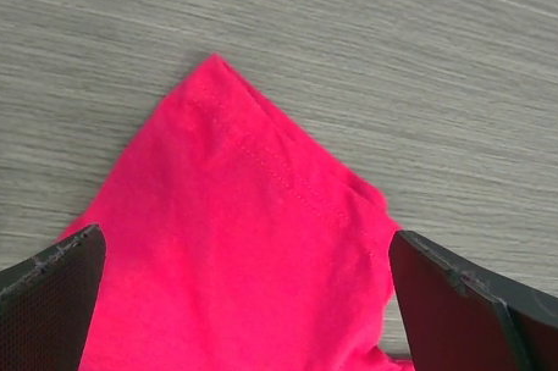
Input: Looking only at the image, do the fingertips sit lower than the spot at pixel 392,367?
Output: no
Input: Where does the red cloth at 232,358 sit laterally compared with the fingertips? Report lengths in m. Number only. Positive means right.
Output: -0.011
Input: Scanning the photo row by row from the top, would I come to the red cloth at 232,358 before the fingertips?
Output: no
